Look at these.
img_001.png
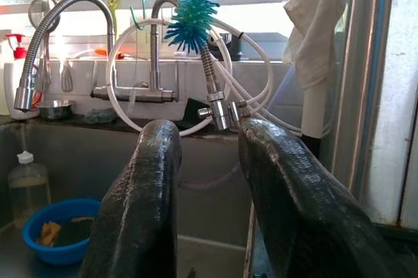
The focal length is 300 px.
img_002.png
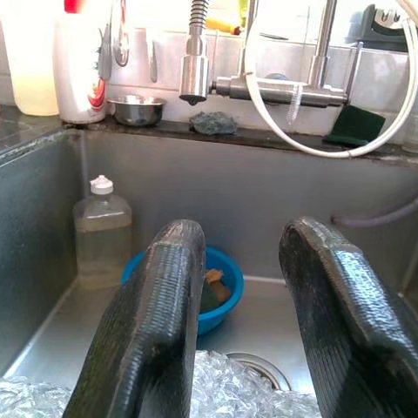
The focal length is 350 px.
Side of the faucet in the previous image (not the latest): left.
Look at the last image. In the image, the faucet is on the right.
